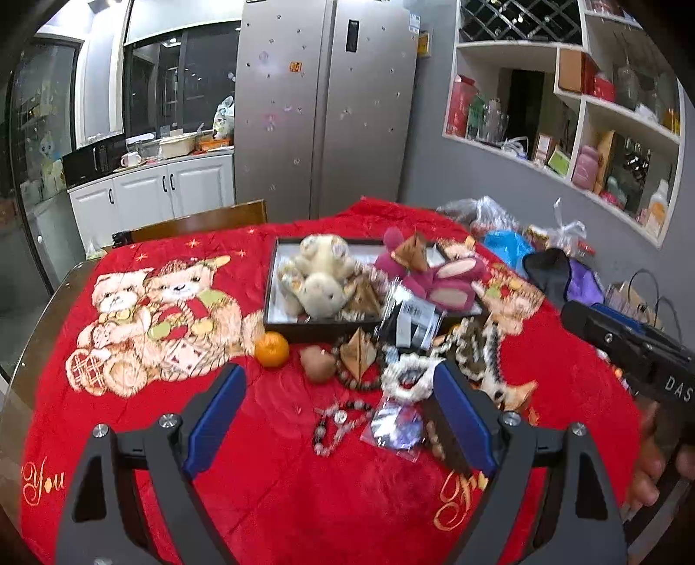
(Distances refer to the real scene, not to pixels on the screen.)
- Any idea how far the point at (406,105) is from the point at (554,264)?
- Straight line: 1.168 m.
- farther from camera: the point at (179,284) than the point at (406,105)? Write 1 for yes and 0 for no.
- 0
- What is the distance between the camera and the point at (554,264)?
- Somewhere near 0.447 m.
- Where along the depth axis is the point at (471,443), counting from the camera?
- I'd say 0.072 m.
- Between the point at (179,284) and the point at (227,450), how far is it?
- My estimate is 0.299 m.
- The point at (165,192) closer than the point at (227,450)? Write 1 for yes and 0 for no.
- 0
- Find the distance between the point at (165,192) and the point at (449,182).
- About 1.684 m, straight-line.
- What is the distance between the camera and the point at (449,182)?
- 1.125 m from the camera.
